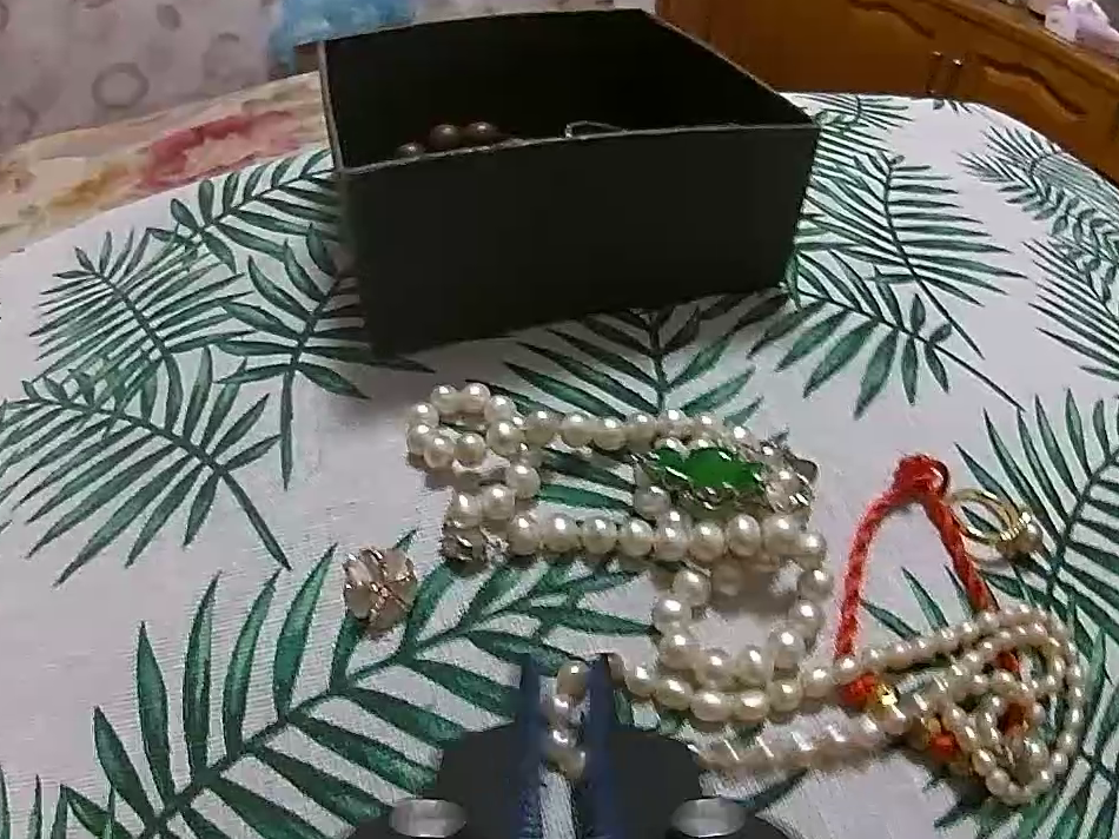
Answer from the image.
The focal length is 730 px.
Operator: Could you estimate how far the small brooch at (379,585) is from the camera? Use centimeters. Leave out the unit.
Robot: 13.5
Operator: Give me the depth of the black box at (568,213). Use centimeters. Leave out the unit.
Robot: 17.0
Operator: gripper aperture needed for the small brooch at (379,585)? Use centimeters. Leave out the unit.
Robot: 1.5
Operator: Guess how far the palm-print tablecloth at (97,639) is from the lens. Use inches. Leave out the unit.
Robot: 5.2
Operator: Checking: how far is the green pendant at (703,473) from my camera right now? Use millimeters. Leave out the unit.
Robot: 149
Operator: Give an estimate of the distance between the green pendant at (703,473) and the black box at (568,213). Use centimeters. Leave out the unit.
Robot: 7.4
